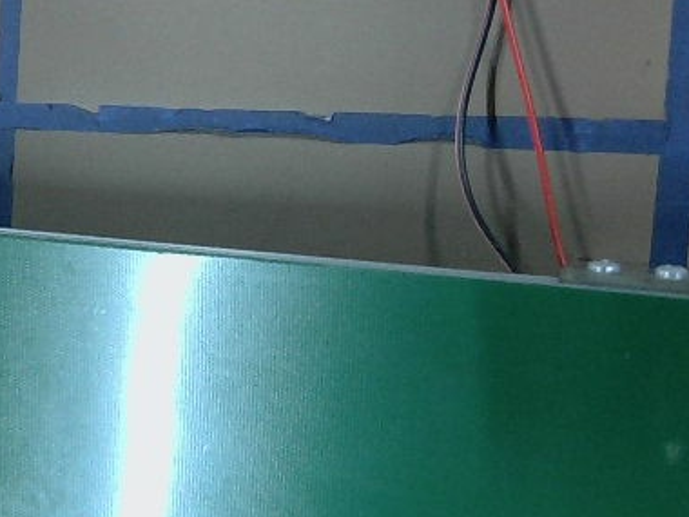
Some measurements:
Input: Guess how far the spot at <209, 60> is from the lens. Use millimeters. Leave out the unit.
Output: 291
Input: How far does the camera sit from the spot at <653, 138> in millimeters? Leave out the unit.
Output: 251
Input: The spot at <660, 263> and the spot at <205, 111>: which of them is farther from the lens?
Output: spot at <205, 111>
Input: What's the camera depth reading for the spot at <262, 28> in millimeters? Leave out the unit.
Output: 285
